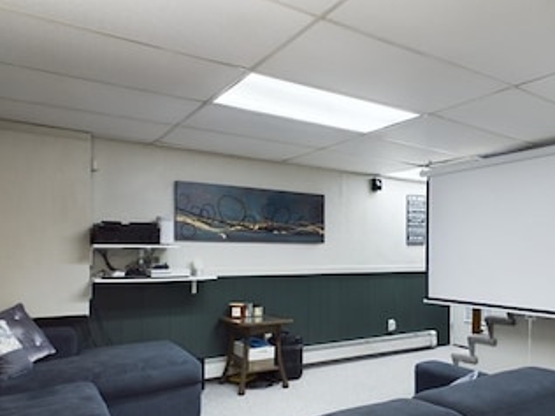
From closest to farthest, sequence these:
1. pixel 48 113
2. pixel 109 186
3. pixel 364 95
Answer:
pixel 364 95 < pixel 48 113 < pixel 109 186

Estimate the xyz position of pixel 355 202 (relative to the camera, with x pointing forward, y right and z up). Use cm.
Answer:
(583, 102, 6)

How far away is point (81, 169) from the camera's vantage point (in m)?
4.31

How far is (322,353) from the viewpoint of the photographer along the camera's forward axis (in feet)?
17.6

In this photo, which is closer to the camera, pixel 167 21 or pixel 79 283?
pixel 167 21

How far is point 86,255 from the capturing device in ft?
14.0

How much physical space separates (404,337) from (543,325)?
2.11 m

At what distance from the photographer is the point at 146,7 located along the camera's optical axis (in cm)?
210

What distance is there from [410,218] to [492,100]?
341 centimetres

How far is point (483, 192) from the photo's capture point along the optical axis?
13.8ft

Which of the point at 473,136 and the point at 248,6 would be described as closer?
the point at 248,6

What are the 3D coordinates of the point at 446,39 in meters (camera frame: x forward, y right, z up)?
(2.19, 0.82, 0.80)

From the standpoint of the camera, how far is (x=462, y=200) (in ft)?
14.5

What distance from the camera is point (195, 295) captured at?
4.77 metres

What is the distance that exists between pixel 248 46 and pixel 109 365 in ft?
8.01

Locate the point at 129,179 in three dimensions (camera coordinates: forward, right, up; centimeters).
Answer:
(465, -135, 25)

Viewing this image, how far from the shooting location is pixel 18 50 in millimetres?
2613

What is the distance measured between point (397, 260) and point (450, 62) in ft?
13.2

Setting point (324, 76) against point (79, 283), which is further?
point (79, 283)

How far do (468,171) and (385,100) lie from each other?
1737mm

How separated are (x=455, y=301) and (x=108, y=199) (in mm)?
3450

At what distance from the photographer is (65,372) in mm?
3355

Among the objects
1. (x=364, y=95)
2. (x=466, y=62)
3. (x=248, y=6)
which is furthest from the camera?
(x=364, y=95)
